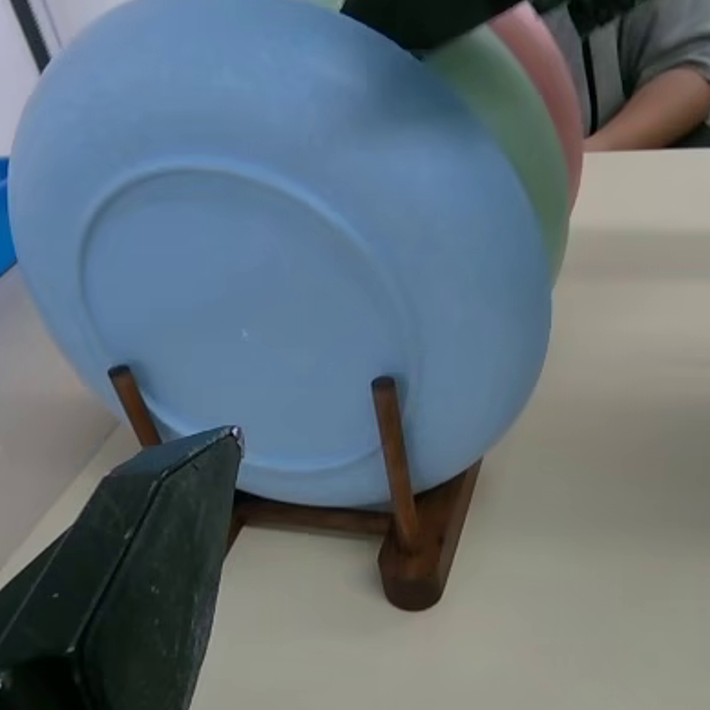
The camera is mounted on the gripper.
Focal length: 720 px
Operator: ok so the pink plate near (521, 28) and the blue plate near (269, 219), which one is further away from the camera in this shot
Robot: pink plate
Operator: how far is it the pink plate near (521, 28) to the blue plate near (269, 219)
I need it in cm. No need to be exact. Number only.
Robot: 12
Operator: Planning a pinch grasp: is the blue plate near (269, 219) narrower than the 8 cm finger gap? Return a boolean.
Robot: false
